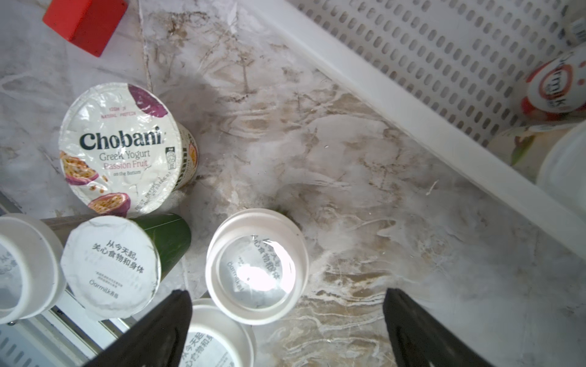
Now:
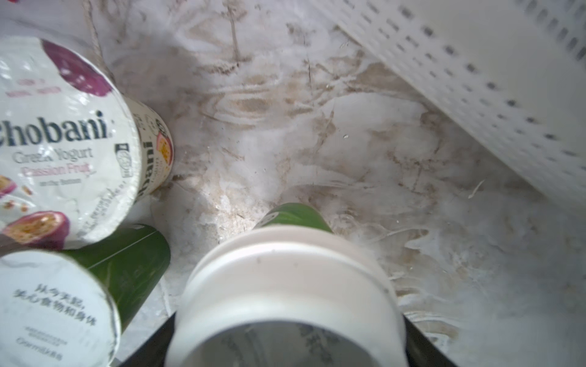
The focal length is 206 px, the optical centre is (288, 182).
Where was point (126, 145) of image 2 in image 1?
[173, 148]
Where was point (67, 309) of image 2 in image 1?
[125, 260]
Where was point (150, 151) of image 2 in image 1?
[185, 154]
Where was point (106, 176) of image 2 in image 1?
[158, 168]
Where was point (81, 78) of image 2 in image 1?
[149, 106]
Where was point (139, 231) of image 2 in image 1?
[170, 216]
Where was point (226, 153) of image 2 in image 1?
[237, 159]
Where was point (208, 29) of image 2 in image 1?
[227, 72]
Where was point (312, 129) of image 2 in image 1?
[301, 141]
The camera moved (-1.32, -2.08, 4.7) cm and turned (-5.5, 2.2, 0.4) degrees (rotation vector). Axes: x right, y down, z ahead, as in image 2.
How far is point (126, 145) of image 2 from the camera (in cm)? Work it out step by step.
In image 1: (173, 148)
Lens distortion: small
With the camera's turn undone = (173, 148) rotated by (5.5, -2.2, -0.4) degrees = (160, 127)
Shift in x = 160 - 126 = 34 px
Pixels from centre = 160 - 288 = -128 px
Depth = (focal length * move right - pixels from centre * move ahead) / shift = (206 * (-1.32) - (-128) * 4.7) / 34 = (-271.92 - (-601.6)) / 34 = 329.68 / 34 = 9.7 cm
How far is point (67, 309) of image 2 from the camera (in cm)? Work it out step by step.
In image 1: (125, 260)
Lens distortion: small, but non-square pixels can throw off triangulation
Depth by eye ≈ 10.4 cm
